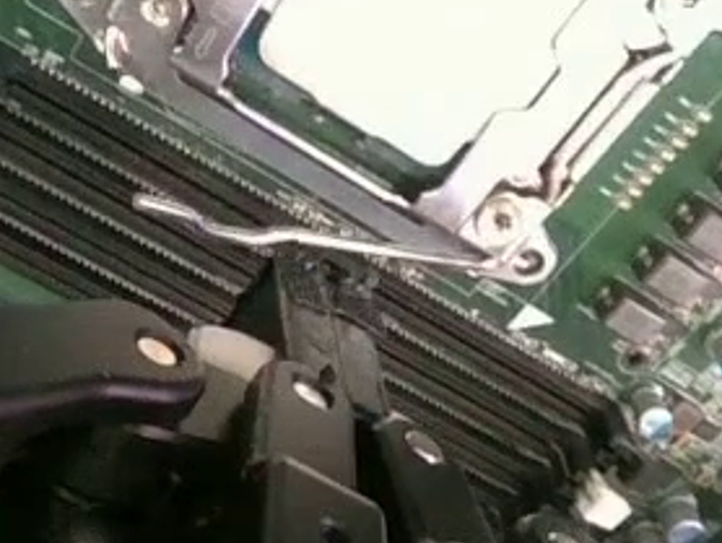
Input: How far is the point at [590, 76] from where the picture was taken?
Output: 17.7 cm.
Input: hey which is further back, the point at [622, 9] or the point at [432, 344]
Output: The point at [432, 344].
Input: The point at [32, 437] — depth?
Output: 9.3 cm.
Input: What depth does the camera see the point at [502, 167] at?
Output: 18.2 cm.
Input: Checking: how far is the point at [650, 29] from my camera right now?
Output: 17.8 cm.
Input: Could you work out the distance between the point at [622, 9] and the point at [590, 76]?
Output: 1.1 cm.
